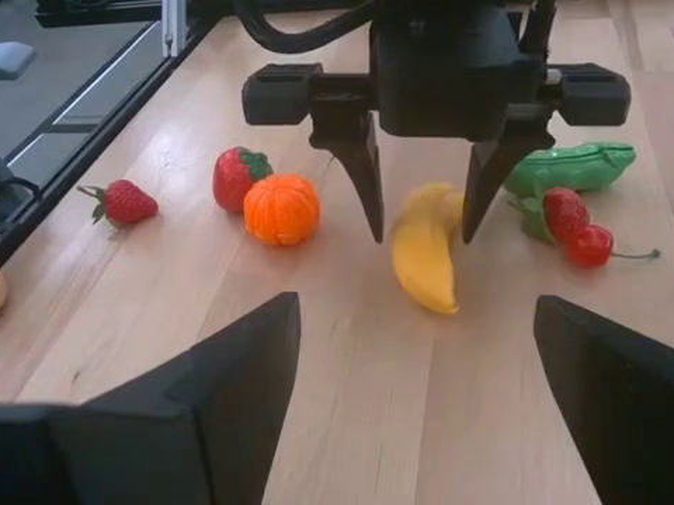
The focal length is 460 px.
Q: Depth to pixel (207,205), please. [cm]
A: around 37.0 cm
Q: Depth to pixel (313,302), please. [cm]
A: around 28.9 cm
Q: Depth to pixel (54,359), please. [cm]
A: around 29.8 cm
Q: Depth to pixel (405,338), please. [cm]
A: around 25.8 cm
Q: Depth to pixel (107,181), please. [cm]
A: around 41.9 cm
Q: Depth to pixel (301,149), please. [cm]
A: around 39.9 cm
